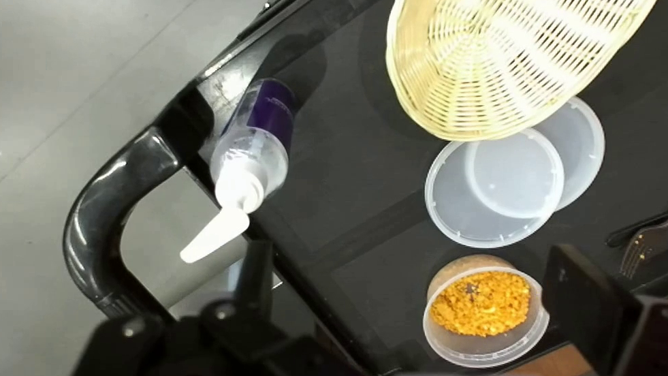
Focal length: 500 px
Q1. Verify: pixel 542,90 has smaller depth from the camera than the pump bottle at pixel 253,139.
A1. nope

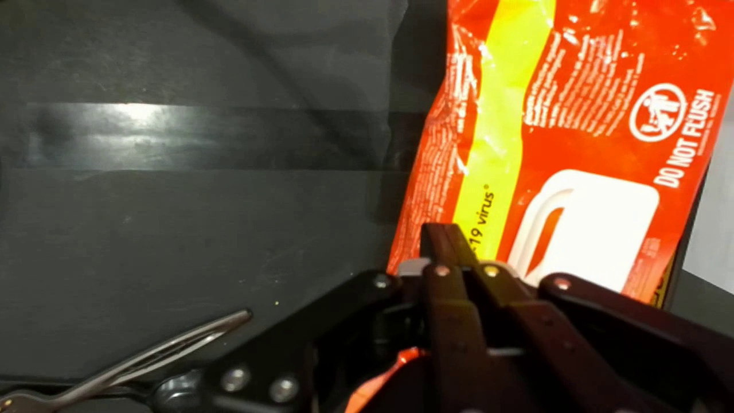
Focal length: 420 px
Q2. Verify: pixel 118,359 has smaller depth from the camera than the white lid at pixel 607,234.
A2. nope

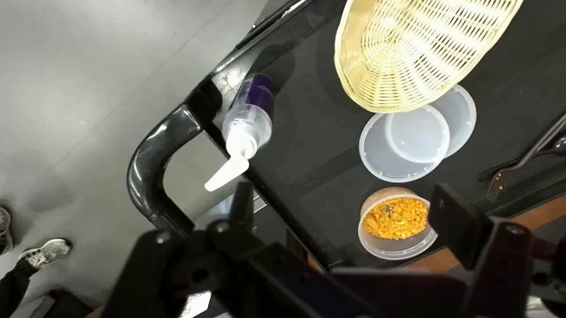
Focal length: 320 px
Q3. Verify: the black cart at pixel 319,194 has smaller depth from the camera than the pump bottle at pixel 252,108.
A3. nope

